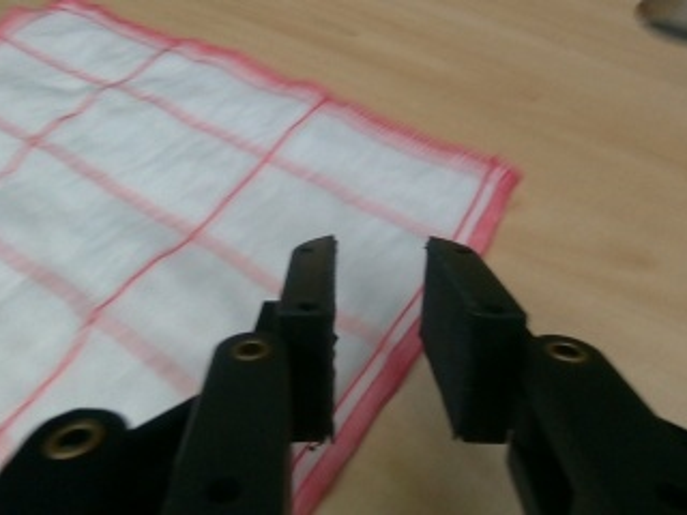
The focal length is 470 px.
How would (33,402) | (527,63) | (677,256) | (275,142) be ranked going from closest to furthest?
(33,402) → (677,256) → (275,142) → (527,63)

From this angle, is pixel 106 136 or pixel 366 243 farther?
pixel 106 136

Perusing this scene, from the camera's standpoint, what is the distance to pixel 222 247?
17.5cm

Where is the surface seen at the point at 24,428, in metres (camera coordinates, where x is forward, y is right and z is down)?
(0.141, -0.098, 0.053)

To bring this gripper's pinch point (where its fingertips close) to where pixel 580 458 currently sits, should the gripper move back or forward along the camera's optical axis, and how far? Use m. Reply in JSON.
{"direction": "back", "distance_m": 0.060}

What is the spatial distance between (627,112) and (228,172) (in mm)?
180

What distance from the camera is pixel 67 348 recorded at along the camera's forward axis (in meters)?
0.153

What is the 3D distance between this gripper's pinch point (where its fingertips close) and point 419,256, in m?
0.064

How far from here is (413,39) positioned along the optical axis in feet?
0.796

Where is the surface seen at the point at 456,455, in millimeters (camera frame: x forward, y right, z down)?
(136, 33, 58)

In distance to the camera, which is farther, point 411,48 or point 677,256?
point 411,48

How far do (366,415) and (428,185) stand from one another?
0.095 meters

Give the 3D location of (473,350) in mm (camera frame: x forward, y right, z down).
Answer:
(77, 21, 15)

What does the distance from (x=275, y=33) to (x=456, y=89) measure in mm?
101

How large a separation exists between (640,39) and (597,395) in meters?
0.250

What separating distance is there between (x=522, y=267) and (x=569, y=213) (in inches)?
1.31

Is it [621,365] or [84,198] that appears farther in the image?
[84,198]

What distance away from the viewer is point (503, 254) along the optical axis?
0.172 m

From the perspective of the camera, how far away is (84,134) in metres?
0.209

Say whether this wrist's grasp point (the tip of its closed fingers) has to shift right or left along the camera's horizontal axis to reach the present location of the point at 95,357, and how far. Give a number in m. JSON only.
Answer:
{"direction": "left", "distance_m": 0.088}

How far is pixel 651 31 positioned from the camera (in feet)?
0.801

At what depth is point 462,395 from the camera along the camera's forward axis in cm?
8.0

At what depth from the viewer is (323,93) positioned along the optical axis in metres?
0.221

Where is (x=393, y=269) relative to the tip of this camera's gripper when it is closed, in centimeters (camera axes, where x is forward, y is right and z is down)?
(5.7, 1.2, -0.2)

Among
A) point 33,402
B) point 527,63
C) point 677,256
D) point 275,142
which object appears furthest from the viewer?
point 527,63

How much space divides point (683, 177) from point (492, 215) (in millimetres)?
83

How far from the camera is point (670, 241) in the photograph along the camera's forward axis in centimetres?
17.4
